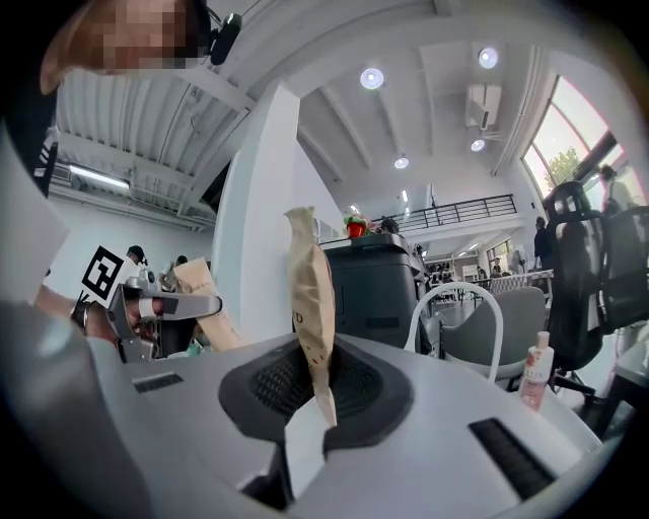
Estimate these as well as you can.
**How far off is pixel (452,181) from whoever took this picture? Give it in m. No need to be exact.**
4.2 m

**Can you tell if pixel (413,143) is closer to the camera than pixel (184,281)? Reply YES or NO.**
NO

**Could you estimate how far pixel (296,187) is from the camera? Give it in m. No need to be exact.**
2.2 m

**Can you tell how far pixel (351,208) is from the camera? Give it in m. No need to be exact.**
6.9 m

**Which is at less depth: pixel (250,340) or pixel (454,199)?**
Pixel (250,340)

